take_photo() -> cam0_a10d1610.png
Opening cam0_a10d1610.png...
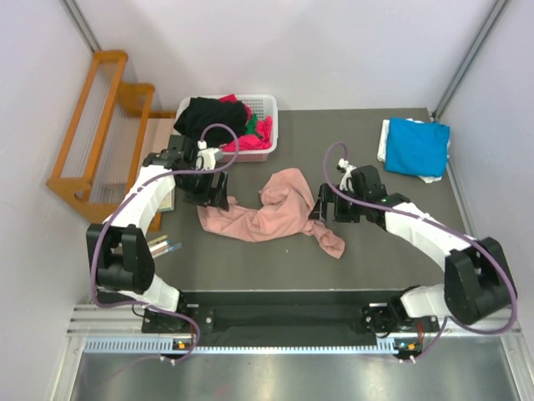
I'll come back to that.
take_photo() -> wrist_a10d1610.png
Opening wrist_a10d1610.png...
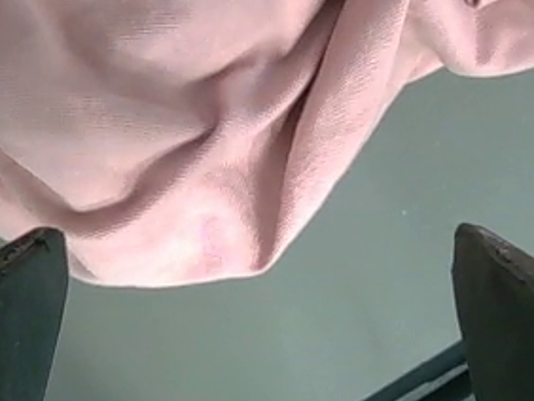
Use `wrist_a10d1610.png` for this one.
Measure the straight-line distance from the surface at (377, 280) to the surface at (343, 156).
around 4.9 inches
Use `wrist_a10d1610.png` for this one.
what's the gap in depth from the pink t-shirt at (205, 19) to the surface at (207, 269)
around 1.3 inches
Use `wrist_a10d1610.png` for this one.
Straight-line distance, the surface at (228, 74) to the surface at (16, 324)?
around 4.1 inches
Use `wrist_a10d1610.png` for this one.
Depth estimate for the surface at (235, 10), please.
around 7.4 inches
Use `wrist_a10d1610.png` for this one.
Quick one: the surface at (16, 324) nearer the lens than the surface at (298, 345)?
yes
